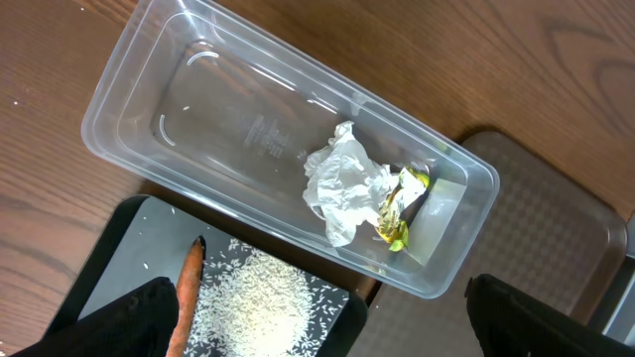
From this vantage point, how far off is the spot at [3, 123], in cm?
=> 29.1
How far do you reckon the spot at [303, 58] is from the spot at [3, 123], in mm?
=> 284
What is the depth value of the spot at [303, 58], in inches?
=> 9.3
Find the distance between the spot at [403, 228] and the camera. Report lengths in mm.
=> 337
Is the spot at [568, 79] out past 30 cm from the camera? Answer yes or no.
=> Yes.
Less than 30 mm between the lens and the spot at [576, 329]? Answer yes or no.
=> No.
